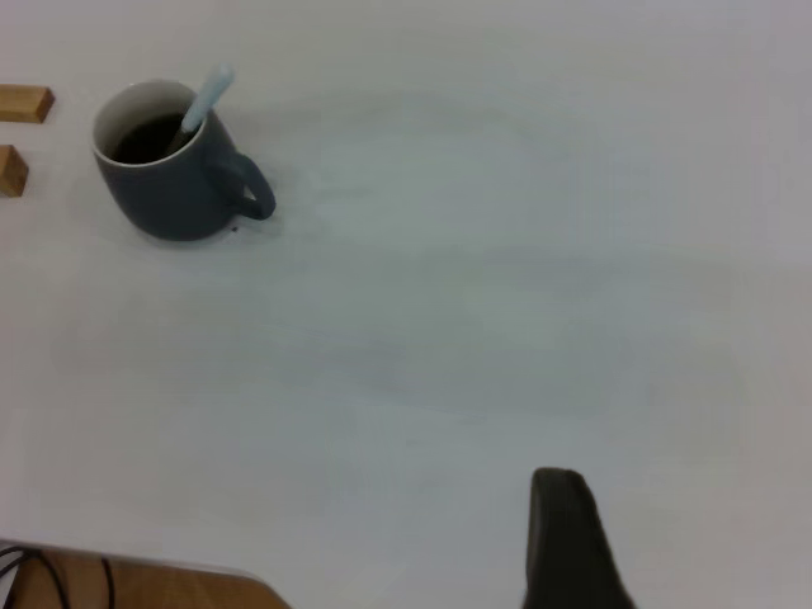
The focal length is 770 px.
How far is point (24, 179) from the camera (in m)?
0.593
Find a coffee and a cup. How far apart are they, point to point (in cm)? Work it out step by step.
Coffee: pixel (145, 145), depth ≈ 51.9 cm
Cup: pixel (184, 196), depth ≈ 51.8 cm
Gap across the image ≈ 4.3 cm
Depth gap = 51.9 - 51.8 = 0.1 cm
Straight-line distance = √(gap across the image² + depth gap²) = √(4.3² + 0.1²) = 4.3 cm
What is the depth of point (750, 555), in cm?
43.9
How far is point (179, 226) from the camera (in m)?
0.537
